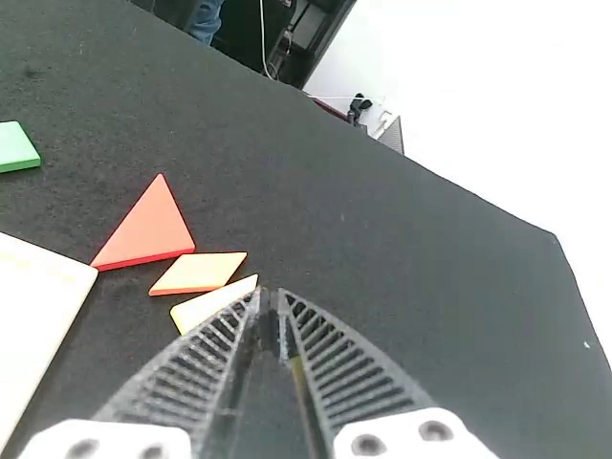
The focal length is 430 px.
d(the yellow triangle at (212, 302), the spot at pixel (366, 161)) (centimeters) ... 24.9
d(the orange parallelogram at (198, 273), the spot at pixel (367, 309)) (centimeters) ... 13.5
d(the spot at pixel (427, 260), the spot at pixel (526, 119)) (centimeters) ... 95.0
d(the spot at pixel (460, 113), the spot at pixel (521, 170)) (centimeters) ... 31.2
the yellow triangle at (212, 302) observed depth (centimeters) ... 27.8
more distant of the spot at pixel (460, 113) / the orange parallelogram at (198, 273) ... spot at pixel (460, 113)
